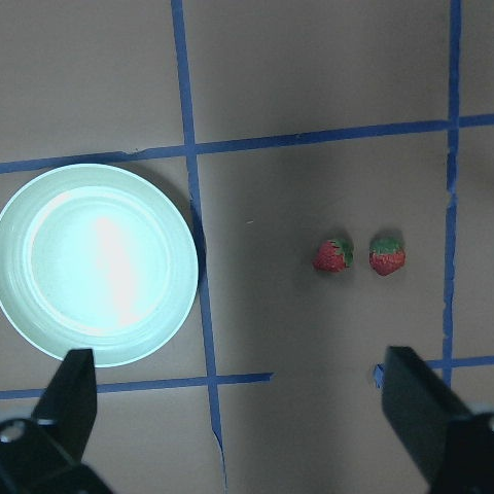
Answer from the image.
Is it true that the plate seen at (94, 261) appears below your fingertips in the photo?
No.
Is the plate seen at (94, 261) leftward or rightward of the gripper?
Left, I think.
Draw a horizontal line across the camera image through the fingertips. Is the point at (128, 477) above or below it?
The point at (128, 477) appears below the fingertips in the camera image.
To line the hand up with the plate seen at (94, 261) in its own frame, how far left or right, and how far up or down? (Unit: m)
It's 0.124 metres left and 0.040 metres down.
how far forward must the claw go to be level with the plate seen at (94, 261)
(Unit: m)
Estimated 0.300 metres.
